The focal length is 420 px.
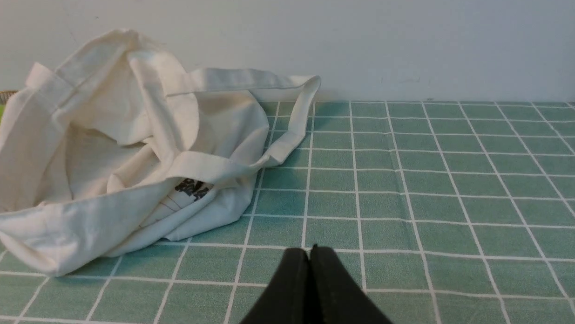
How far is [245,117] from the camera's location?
1.491ft

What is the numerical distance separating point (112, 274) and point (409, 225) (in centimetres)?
24.7

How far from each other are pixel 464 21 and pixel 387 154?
0.663ft

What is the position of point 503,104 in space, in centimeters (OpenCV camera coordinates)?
(29.0, -7.7, 57.3)

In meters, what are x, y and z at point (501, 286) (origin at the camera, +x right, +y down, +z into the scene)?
(0.160, 0.092, 0.316)

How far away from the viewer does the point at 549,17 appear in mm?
514

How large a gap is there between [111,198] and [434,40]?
42.8cm

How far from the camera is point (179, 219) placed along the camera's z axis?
0.345 metres

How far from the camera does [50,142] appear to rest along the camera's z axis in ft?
1.292

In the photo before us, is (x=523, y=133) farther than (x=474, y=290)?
Yes

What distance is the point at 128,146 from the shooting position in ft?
1.524

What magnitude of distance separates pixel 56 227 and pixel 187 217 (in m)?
0.094

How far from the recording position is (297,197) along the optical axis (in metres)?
0.405

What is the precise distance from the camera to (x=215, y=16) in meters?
0.526

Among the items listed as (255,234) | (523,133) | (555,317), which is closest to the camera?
(555,317)

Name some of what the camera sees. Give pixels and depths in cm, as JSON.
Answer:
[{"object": "bag", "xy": [105, 148], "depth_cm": 45.6}]

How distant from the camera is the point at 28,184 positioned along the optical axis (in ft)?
1.189

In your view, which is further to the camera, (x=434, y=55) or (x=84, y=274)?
(x=434, y=55)
